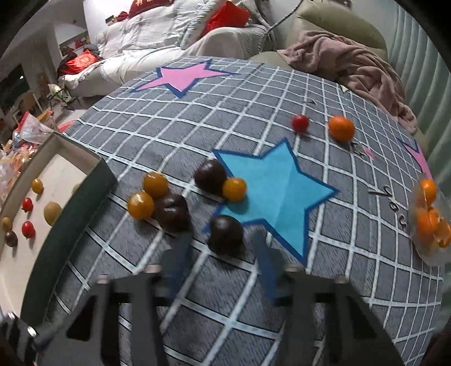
**Question:** I'm curious how wide the dark round fruit @ (x=226, y=234) is. Measure in cm. Roughly is fine.
**Answer:** 2 cm

**Question:** How far is the orange @ (x=341, y=129) located from the blue star @ (x=278, y=191) (cm)? Roughly is fine.
**Answer:** 13 cm

**Question:** If I drew a straight line from the dark round fruit @ (x=226, y=234) to the red tomato @ (x=300, y=123), how long would it be (cm)? Roughly is fine.
**Answer:** 16 cm

